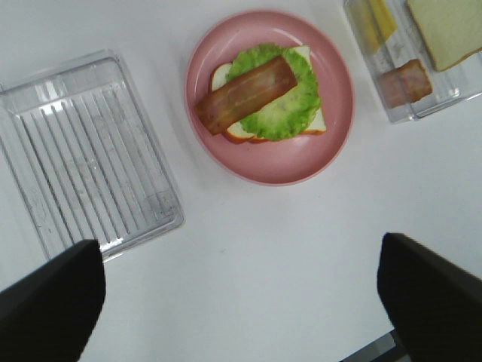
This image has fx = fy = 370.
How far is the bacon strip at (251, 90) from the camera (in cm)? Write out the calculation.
Physical size ≈ 12.3 cm
Endpoints: (201, 121), (290, 67)
Apparent size = √((290 − 201)² + (121 − 67)²) = 104 px
Depth = focal length × physical size ÷ apparent size = 370 × 12.3 ÷ 104 = 43.8 cm
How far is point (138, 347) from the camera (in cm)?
40.3
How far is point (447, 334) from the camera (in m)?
0.087
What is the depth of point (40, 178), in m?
0.403
